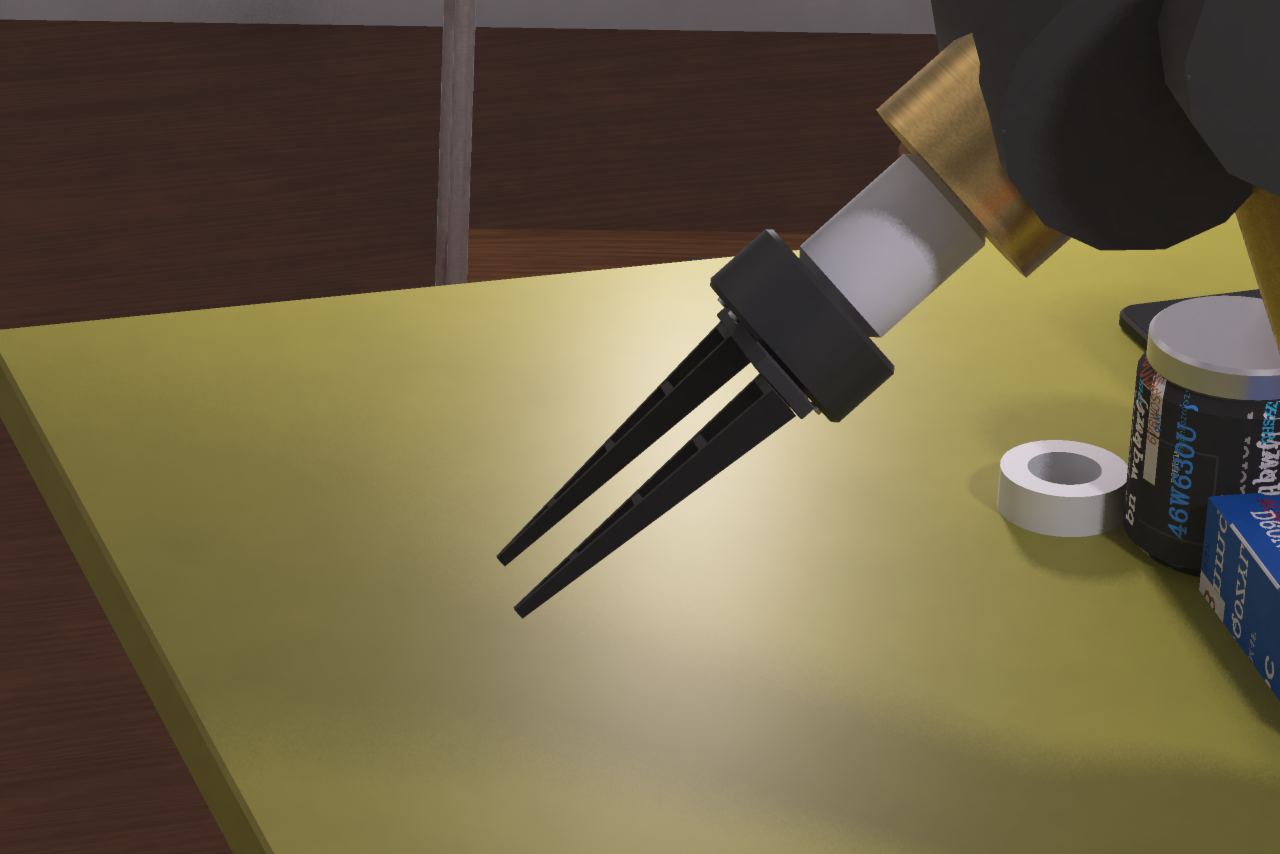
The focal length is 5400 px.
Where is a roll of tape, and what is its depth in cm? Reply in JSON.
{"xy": [1062, 488], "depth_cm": 229.1}
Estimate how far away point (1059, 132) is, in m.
1.759
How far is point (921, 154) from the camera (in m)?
1.778
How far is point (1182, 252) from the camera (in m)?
2.570
